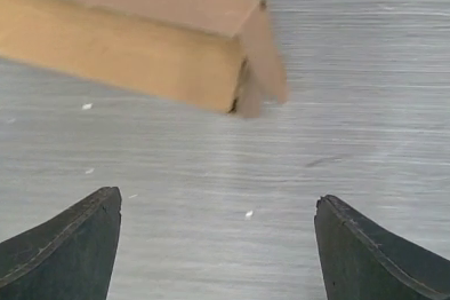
[INFO] the box at (87,25) camera range (cm): 22.9
[INFO] sideways offset of the box at (87,25) from fingertips (cm; count right as positive): -6.8
